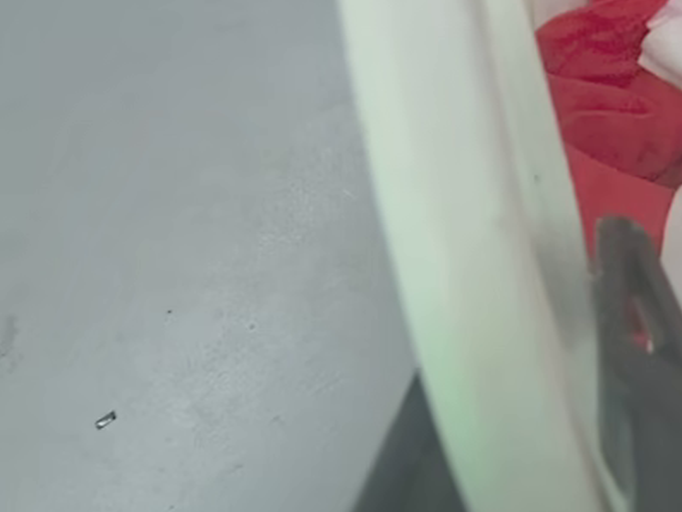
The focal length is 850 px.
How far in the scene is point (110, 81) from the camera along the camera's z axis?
43.2 centimetres

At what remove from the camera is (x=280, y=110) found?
0.417 metres

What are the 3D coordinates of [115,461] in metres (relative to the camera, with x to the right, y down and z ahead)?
(-0.099, 0.093, 0.439)

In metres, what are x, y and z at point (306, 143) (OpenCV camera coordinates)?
(-0.015, -0.053, 0.415)

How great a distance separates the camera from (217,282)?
425mm

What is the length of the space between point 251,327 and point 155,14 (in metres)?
0.153

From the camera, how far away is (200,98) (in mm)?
425

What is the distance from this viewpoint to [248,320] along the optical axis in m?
0.419

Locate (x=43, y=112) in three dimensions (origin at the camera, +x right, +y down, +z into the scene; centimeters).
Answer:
(-13.3, -6.8, 43.8)

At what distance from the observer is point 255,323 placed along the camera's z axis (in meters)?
0.418

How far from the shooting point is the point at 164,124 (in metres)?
0.429

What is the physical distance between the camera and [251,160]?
420 mm

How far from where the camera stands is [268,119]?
41.8 cm
